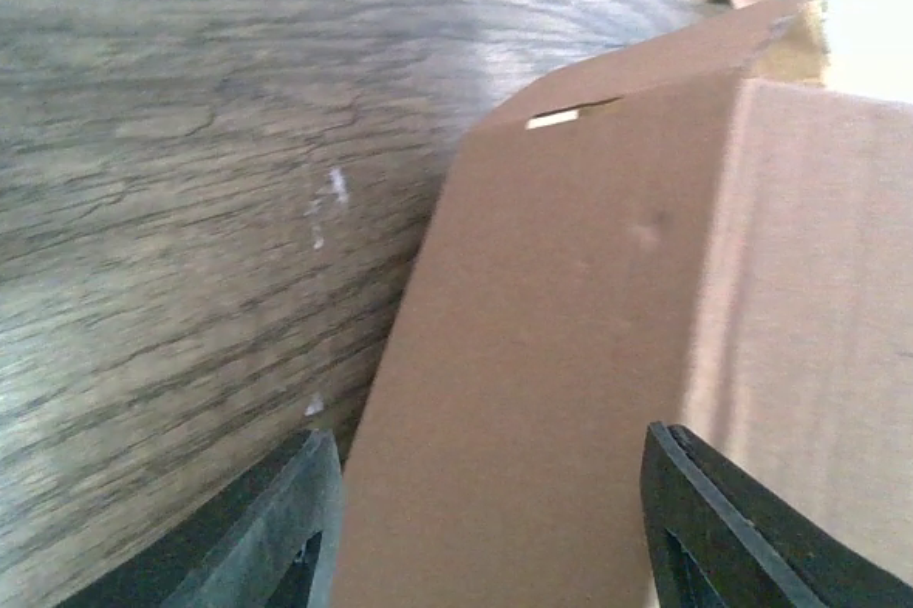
Input: how far is the hand from the box located at (695, 243) at the finger tips
Report lengths in cm.
Output: ~5.4 centimetres
